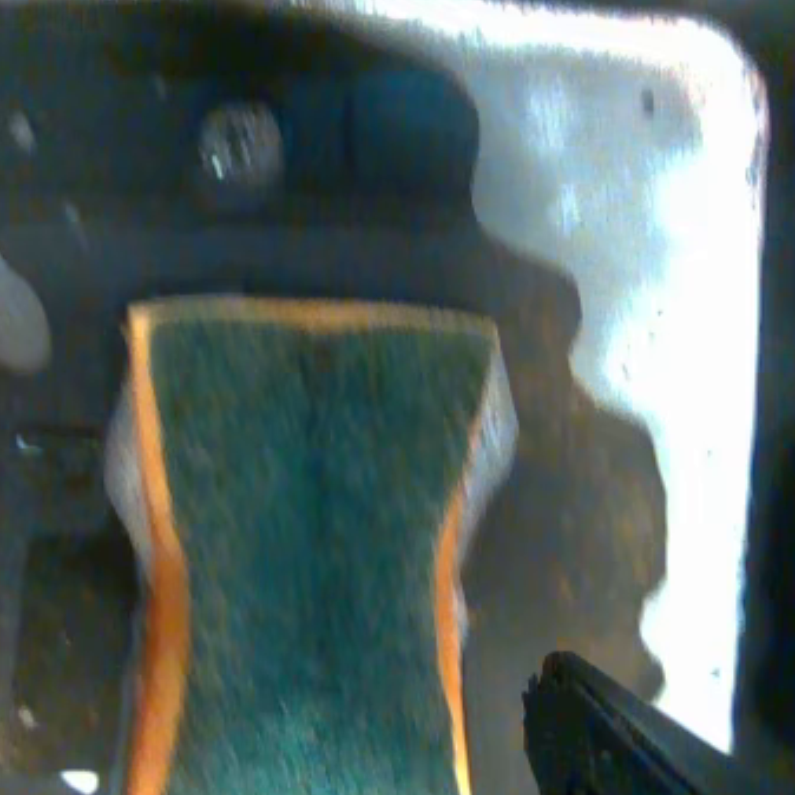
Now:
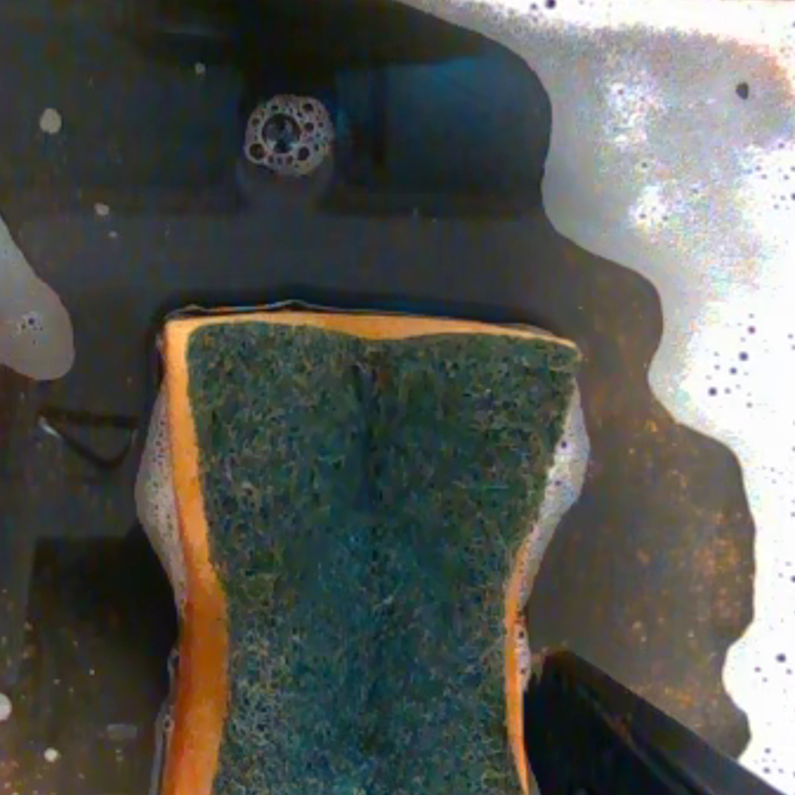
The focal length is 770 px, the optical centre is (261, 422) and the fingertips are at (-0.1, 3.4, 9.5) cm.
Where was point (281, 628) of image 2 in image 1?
[236, 582]
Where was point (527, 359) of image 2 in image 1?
[450, 339]
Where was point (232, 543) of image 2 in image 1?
[191, 508]
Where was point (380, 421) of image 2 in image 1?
[322, 397]
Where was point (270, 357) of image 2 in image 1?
[222, 340]
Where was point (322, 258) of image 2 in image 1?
[272, 255]
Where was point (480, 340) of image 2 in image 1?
[408, 323]
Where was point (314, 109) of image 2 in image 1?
[263, 117]
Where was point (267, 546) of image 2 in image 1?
[222, 509]
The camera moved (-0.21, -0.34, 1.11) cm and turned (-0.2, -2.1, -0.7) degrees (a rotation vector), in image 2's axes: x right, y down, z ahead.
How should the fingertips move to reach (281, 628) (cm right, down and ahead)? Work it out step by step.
Same point in image 1: (236, 582)
Lens distortion: small
Corrected for the turn = (236, 582) rotated by (0.2, 2.1, 0.7) degrees = (262, 579)
Disparity in y = 579 - 628 = -49 px
Pixels from centre = 579 - 422 = 157 px
Depth = (focal length * move down - pixels from centre * move ahead) / disparity = (770 * (-0.34) - 157 * 1.11) / (-49) = (-261.8 - 174.27) / (-49) = -436.07 / (-49) = 8.9 cm
Right of the camera = (x - centre x) * depth / focal length = (281 - 261) * 8.9 / 770 = 0.2 cm
Down from the camera = (y - centre y) * depth / focal length = (628 - 422) * 8.9 / 770 = 2.4 cm
Offset = (right, down, depth) - fingertips = (0.2, 2.4, 8.9) - (-0.1, 3.4, 9.5) = (0.3, -1.0, -0.6) cm
Is that point where the fingertips would close? maybe
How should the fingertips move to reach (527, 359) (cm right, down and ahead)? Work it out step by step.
Same point in image 1: (450, 339)
Lens distortion: small
Corrected for the turn = (450, 339) rotated by (0.2, 2.1, 0.7) degrees = (481, 338)
Disparity in x = 481 - 527 = -46 px
Pixels from centre = 481 - 261 = 220 px
Depth = (focal length * move right - pixels from centre * move ahead) / disparity = (770 * (-0.21) - 220 * 1.11) / (-46) = (-161.7 - 244.2) / (-46) = -405.9 / (-46) = 8.8 cm
Right of the camera = (x - centre x) * depth / focal length = (527 - 261) * 8.8 / 770 = 3.0 cm
Down from the camera = (y - centre y) * depth / focal length = (359 - 422) * 8.8 / 770 = -0.7 cm
Offset = (right, down, depth) - fingertips = (3.0, -0.7, 8.8) - (-0.1, 3.4, 9.5) = (3.1, -4.1, -0.7) cm
Is that point where the fingertips would close? no
